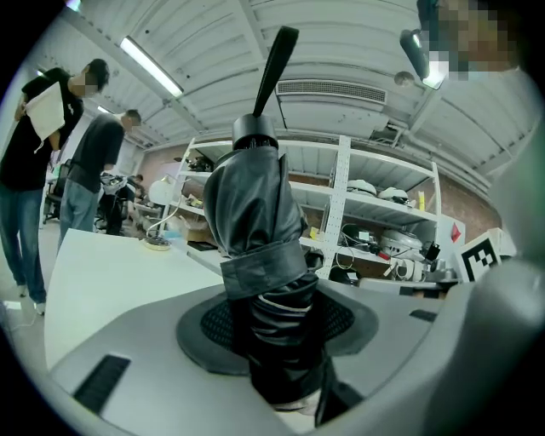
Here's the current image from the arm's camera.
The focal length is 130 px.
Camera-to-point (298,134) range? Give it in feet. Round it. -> The depth is 6 ft.
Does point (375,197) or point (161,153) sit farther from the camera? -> I think point (161,153).
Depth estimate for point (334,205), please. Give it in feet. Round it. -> Looks like 3 ft.
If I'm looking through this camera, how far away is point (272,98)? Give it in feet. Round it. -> Point (272,98) sits about 4 ft away.
